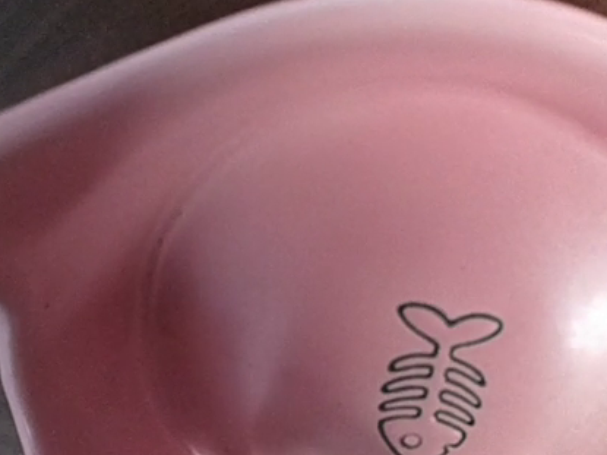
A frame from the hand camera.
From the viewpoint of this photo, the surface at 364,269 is 78 millimeters away.
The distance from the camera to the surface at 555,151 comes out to 64 millimeters.
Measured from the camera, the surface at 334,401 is 88 millimeters away.
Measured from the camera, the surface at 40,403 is 71 millimeters away.
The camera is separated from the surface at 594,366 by 72 millimeters.
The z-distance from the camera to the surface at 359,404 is 87 millimeters.
